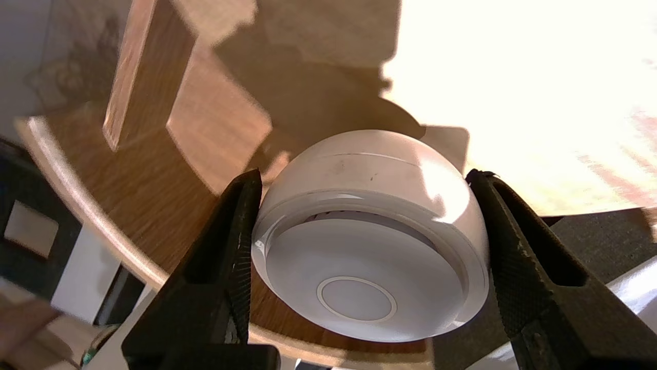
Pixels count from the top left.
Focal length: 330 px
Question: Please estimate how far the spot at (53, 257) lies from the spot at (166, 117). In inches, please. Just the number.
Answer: 10

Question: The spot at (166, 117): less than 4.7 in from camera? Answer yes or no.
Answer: No.

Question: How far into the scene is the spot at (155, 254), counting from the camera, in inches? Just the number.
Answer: 10

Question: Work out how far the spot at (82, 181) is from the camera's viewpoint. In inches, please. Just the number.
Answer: 9

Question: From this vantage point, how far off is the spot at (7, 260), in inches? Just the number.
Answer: 15

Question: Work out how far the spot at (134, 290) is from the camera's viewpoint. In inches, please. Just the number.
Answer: 15

